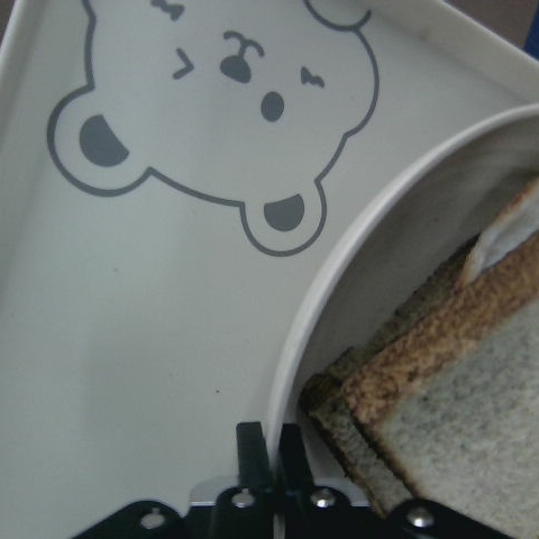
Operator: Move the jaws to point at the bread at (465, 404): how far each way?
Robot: right: 6.2 cm, then up: 1.6 cm
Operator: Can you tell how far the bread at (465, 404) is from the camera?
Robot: 16.1 cm
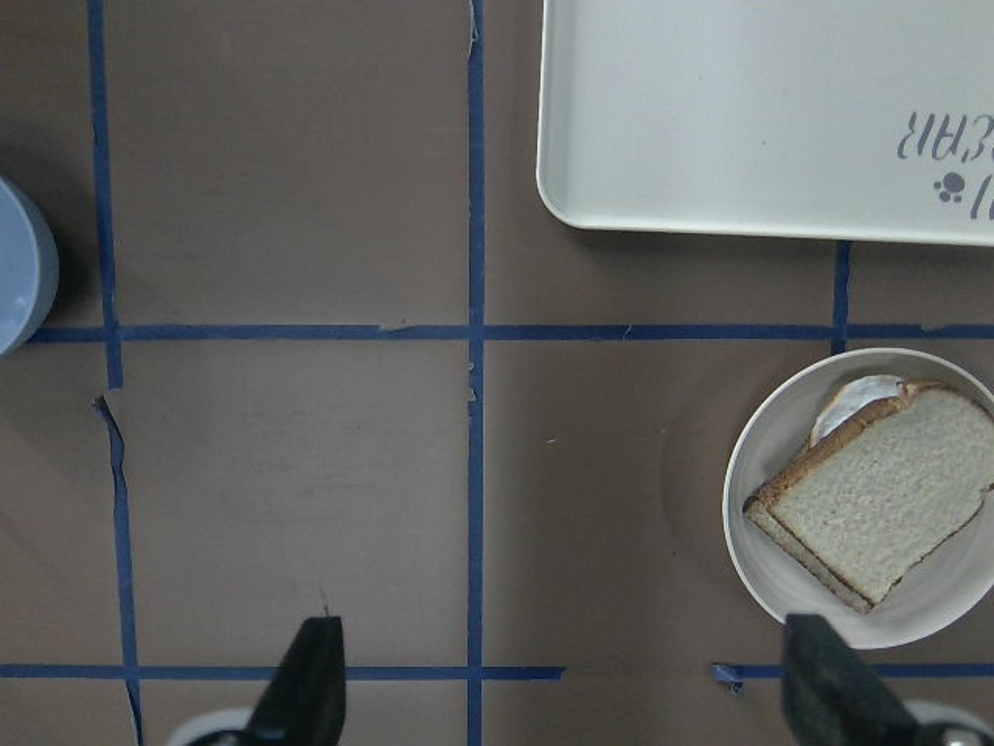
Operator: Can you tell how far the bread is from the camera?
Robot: 45.3 cm
